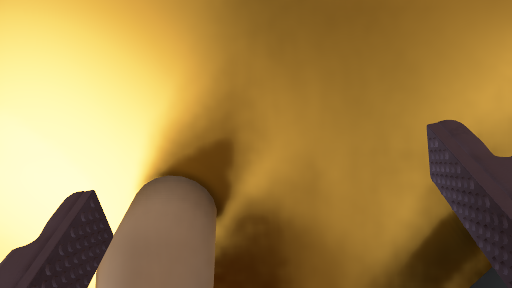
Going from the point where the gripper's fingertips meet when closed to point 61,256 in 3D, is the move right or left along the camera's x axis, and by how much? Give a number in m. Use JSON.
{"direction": "left", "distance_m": 0.056}

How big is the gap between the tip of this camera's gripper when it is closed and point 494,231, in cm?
7.3

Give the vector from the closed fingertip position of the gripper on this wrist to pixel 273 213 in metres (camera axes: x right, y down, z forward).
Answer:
(0.010, 0.031, 0.138)

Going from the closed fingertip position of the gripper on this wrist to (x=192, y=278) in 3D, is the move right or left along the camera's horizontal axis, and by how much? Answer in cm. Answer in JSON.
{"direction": "left", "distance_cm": 3.1}

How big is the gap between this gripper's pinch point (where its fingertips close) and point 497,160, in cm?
7.1

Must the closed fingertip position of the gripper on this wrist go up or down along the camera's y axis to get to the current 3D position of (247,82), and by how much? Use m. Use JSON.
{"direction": "up", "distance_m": 0.048}

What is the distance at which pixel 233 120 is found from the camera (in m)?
0.263

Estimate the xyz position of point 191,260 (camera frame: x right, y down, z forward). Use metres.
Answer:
(-0.031, 0.056, 0.217)

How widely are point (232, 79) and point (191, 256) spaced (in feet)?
0.321

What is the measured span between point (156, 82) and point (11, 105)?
3.37 inches

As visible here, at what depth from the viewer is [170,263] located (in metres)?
0.209

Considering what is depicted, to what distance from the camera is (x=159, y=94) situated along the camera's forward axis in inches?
10.07

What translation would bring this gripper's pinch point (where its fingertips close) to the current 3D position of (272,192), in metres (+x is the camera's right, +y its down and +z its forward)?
(0.009, 0.017, 0.131)

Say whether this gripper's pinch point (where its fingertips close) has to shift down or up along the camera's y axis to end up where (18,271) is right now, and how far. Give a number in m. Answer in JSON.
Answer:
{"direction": "down", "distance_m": 0.019}

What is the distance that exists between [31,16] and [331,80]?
0.537 ft

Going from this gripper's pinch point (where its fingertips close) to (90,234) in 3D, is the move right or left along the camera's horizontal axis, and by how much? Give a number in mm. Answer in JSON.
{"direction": "left", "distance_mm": 55}

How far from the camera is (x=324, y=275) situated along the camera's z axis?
0.312 m

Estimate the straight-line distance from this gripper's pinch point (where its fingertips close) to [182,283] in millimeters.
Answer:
82

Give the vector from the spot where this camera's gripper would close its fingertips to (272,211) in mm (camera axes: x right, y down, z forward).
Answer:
(9, 30, 138)

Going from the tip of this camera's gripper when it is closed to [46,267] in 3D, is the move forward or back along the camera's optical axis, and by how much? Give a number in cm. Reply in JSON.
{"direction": "back", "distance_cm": 3.3}
